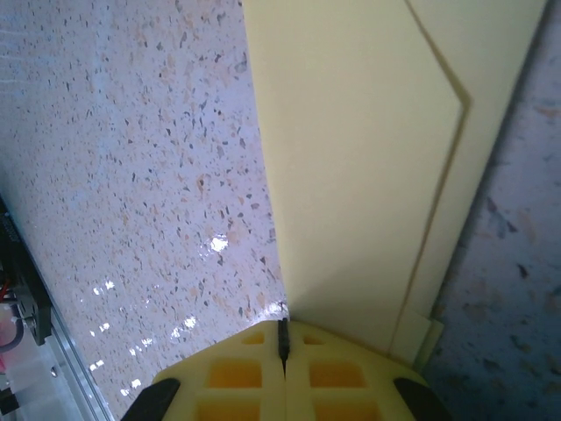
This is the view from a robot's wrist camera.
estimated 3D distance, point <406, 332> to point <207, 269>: 6.9 cm
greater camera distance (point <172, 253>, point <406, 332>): Point <172, 253>
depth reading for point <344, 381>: 7.0 cm
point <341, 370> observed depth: 7.1 cm
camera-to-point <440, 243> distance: 6.3 cm
